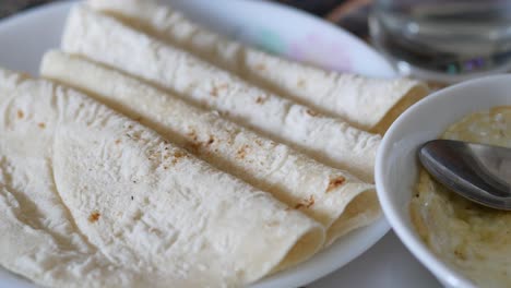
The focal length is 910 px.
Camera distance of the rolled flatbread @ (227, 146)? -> 39.9 cm
